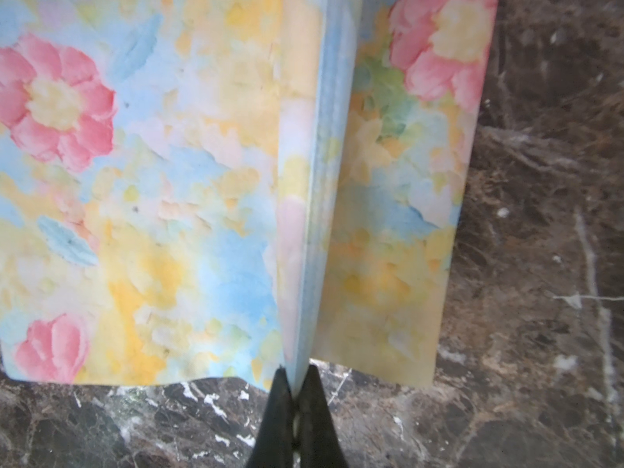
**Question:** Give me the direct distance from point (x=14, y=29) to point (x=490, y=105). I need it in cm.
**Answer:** 19.8

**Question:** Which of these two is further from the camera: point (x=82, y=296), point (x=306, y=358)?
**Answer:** point (x=82, y=296)

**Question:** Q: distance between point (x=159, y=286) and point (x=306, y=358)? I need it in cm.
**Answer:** 7.7

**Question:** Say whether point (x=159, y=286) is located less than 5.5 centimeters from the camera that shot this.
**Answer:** no

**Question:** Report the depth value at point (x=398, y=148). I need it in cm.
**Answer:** 11.0

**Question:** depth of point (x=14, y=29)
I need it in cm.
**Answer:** 10.2

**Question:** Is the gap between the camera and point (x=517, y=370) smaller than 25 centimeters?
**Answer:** yes

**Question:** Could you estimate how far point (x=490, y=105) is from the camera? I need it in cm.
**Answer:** 10.9

